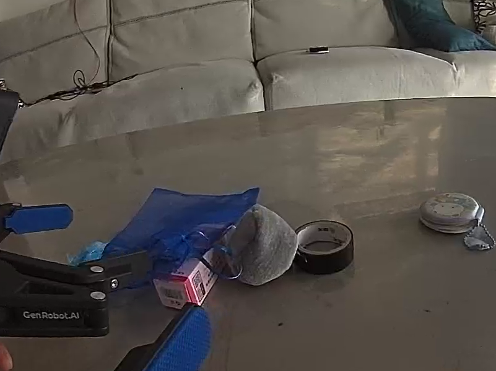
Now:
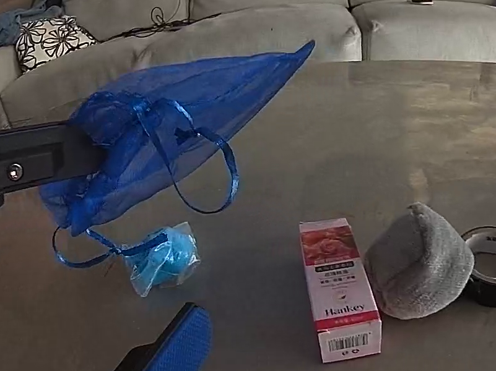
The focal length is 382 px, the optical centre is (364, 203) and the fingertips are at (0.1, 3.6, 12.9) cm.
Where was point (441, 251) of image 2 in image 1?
[269, 232]
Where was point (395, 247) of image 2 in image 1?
[240, 233]
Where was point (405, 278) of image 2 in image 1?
[248, 253]
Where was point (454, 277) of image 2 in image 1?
[283, 250]
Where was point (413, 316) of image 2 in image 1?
[259, 282]
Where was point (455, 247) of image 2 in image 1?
[281, 229]
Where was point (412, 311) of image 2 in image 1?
[255, 276]
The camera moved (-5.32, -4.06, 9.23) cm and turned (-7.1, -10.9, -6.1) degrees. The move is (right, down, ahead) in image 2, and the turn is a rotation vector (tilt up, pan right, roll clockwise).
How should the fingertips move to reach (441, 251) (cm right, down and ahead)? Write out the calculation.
In image 1: (269, 232)
Lens distortion: small
Without the rotation = (269, 232) rotated by (7.1, 10.9, 6.1) degrees = (344, 178)
Disparity in x = 344 - 441 = -97 px
Pixels from centre = 344 - 364 = -20 px
Depth = (focal length * move right - pixels from centre * move ahead) / disparity = (382 * (-5.32) - (-20) * 9.23) / (-97) = (-2032.24 - (-184.6)) / (-97) = -1847.64 / (-97) = 19.0 cm
Right of the camera = (x - centre x) * depth / focal length = (441 - 364) * 19.0 / 382 = 3.8 cm
Down from the camera = (y - centre y) * depth / focal length = (251 - 203) * 19.0 / 382 = 2.4 cm
Offset = (right, down, depth) - fingertips = (3.8, 2.4, 19.0) - (0.1, 3.6, 12.9) = (3.7, -1.2, 6.1) cm
Between the fingers? no
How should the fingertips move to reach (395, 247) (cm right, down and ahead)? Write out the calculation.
In image 1: (240, 233)
Lens distortion: too large to triangulate
Depth by eye ≈ 18.9 cm
Right of the camera = (x - centre x) * depth / focal length = (395 - 364) * 18.9 / 382 = 1.5 cm
Down from the camera = (y - centre y) * depth / focal length = (247 - 203) * 18.9 / 382 = 2.2 cm
Offset = (right, down, depth) - fingertips = (1.5, 2.2, 18.9) - (0.1, 3.6, 12.9) = (1.4, -1.4, 6.0) cm
Between the fingers? no
